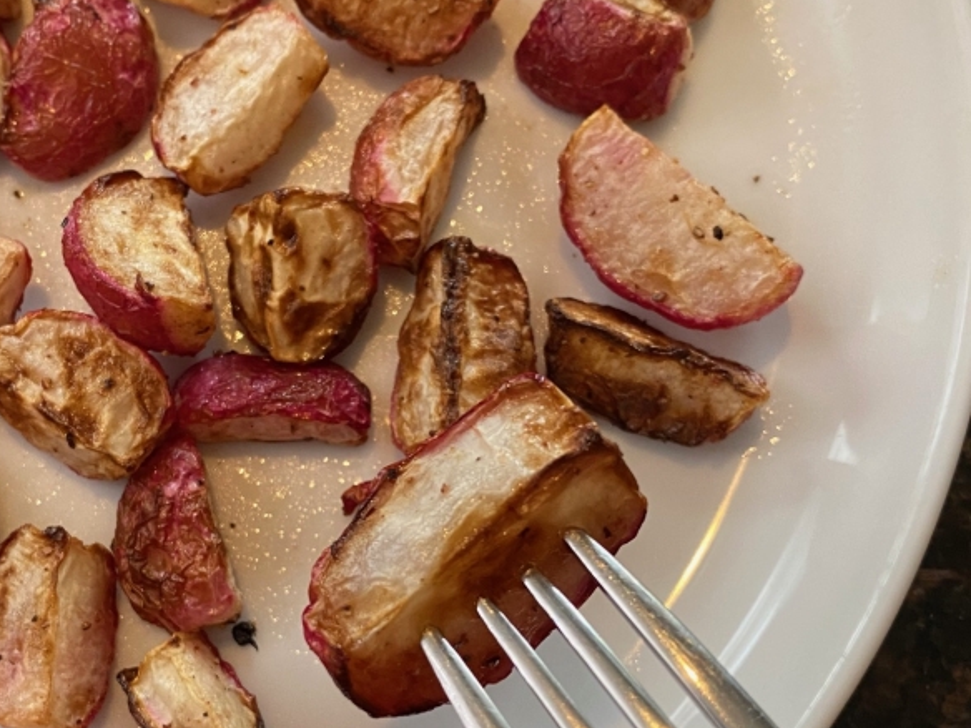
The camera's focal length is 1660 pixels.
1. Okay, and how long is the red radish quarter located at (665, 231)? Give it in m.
It's 0.027 m long.
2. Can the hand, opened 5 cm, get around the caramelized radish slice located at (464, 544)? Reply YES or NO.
YES
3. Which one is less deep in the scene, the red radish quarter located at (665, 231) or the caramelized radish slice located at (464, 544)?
The nearer one is the caramelized radish slice.
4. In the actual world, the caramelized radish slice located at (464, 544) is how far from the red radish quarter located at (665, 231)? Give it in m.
I'd say 0.046 m.
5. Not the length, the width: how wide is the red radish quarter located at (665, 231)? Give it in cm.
Somewhere near 1.5 cm.
